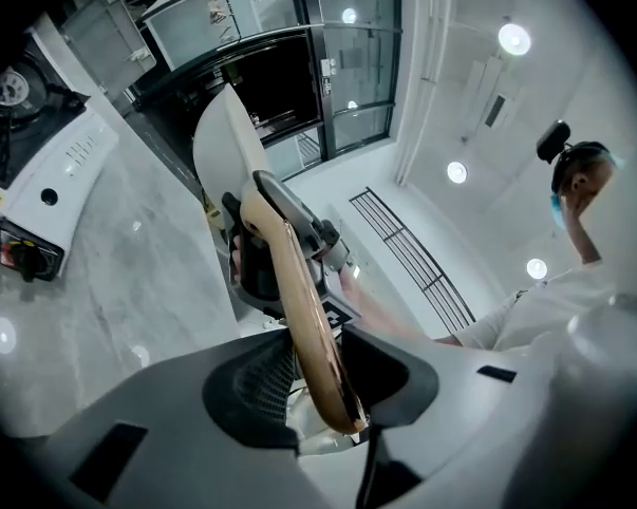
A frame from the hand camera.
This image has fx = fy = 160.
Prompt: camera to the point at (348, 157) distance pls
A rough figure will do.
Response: approx. 122 inches

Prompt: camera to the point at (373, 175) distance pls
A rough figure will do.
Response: approx. 148 inches

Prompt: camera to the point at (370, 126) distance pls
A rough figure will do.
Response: approx. 115 inches

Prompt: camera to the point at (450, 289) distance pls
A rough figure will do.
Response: approx. 118 inches

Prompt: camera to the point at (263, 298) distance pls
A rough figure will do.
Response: approx. 6 inches

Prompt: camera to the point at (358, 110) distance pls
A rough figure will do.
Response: approx. 97 inches

